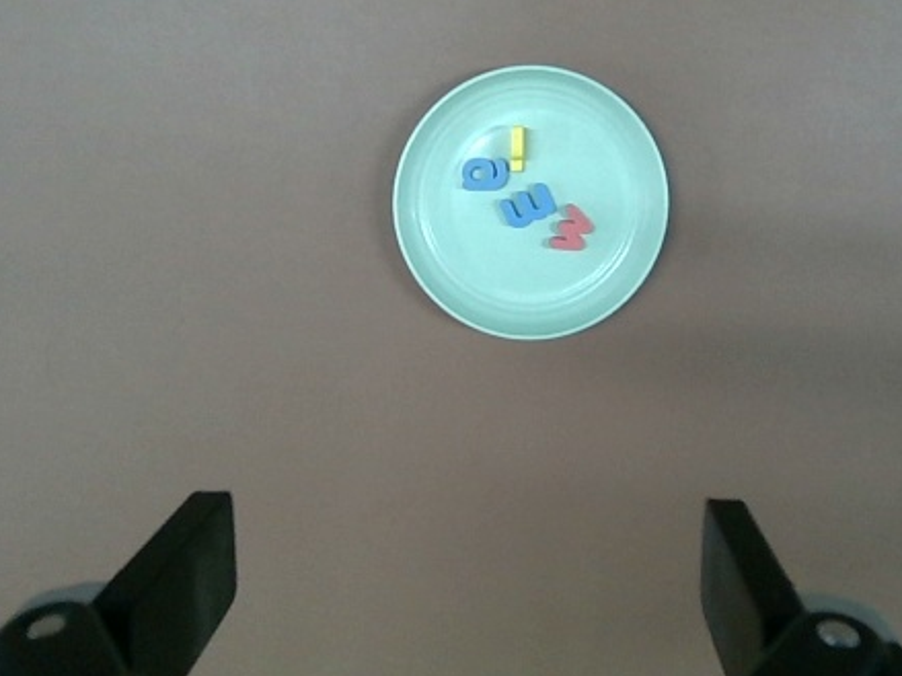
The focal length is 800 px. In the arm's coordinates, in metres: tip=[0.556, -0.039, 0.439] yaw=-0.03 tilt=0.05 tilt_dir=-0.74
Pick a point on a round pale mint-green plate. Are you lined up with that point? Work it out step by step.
Round pale mint-green plate: at (494, 274)
Where the gripper would land: (486, 250)
Gap right in the picture ≈ 0.006 m
Gap up in the picture ≈ -0.019 m
Picture right, in the arm's axes = (cos(yaw), sin(yaw)) = (cos(-0.03), sin(-0.03)) = (1.000, -0.030)
Picture up, in the arm's axes = (-sin(yaw), cos(yaw)) = (0.030, 1.000)
Move = gap right * picture right + gap up * picture up = 0.006 * (1.000, -0.030) + (-0.019) * (0.030, 1.000) = (0.005, -0.019) m
Goal = tip + move = (0.556, -0.039) + (0.005, -0.019) = (0.561, -0.058) m
Distance to move = sqrt(0.005^2 + (-0.019)^2) = 0.01965 m
Lined up (within 0.02 m)? 0.01965 < 0.02, so yes
